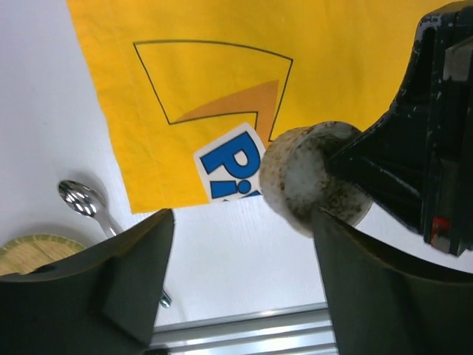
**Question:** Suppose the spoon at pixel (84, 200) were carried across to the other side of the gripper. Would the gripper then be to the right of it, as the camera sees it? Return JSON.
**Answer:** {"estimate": "no"}

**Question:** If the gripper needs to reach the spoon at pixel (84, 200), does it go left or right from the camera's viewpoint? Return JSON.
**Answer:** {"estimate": "left"}

